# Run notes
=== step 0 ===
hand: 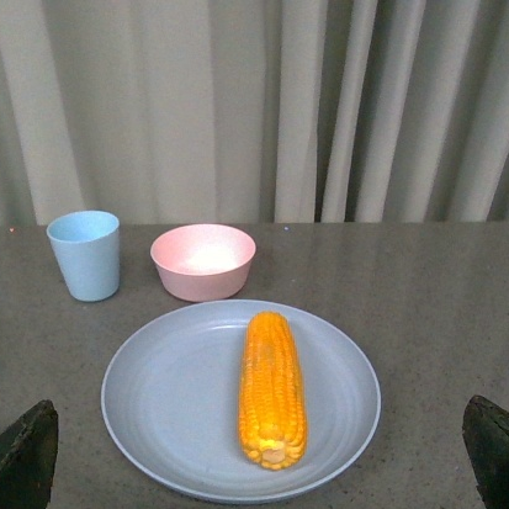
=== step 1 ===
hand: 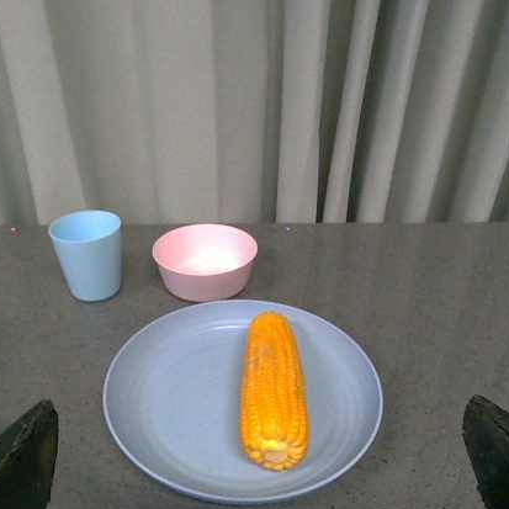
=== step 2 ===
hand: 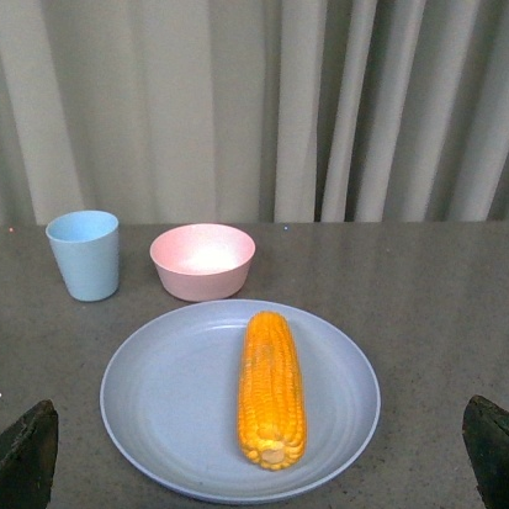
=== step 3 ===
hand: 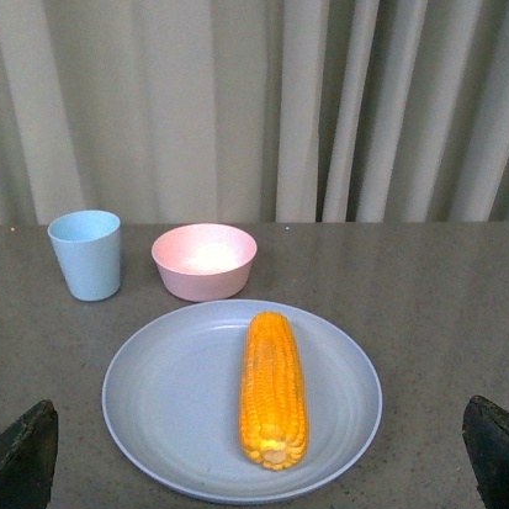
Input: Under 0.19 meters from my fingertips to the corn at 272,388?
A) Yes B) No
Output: B
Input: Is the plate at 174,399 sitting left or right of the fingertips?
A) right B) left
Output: B
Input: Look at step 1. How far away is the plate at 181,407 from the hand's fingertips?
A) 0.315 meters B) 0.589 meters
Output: A
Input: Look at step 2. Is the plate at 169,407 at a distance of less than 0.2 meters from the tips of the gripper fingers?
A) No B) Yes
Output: A
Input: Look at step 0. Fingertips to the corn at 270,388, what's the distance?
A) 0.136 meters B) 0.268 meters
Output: B
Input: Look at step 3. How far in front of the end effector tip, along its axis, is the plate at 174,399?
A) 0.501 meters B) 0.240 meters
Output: B
